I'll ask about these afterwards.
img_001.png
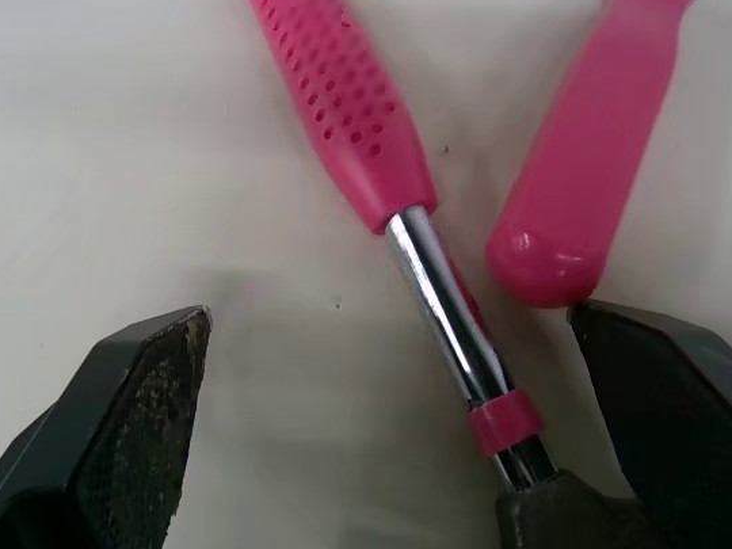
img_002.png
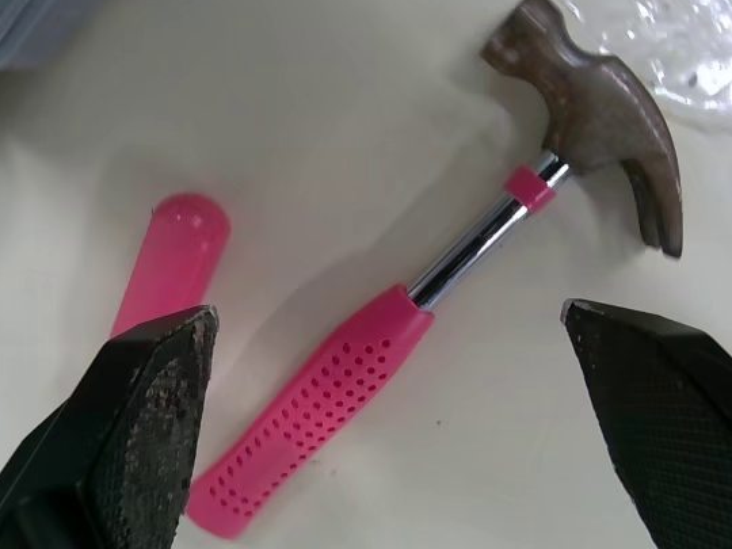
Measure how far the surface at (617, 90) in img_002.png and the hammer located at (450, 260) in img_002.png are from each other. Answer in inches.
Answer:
2.2
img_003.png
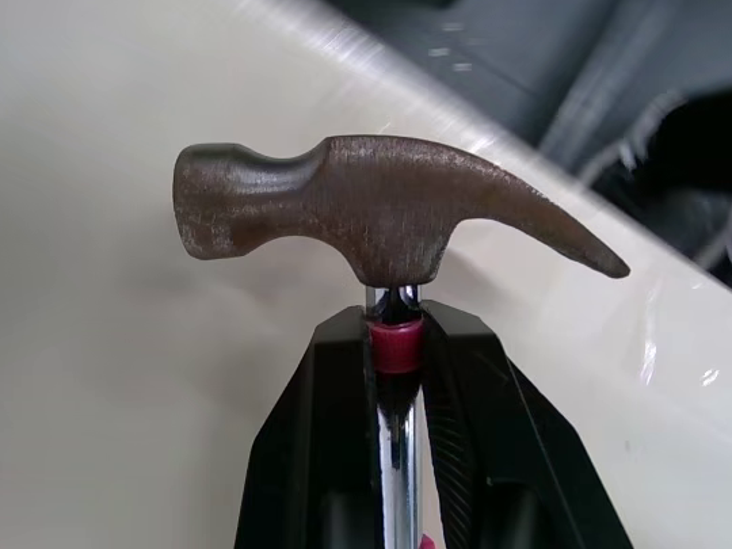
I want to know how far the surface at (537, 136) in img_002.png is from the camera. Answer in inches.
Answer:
5.4
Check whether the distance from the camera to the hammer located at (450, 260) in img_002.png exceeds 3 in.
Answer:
yes
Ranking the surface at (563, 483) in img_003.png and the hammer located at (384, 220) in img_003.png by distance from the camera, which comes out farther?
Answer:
hammer located at (384, 220) in img_003.png
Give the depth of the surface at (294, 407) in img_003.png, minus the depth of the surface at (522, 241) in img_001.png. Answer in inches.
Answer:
-0.8
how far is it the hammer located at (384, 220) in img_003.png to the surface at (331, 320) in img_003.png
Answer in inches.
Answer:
0.8
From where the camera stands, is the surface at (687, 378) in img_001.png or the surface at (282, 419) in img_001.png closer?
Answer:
surface at (687, 378) in img_001.png
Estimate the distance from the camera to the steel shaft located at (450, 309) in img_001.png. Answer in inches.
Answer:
3.8
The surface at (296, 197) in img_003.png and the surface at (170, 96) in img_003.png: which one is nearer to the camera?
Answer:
surface at (296, 197) in img_003.png
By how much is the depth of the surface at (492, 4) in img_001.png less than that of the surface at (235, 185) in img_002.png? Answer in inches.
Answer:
0.8
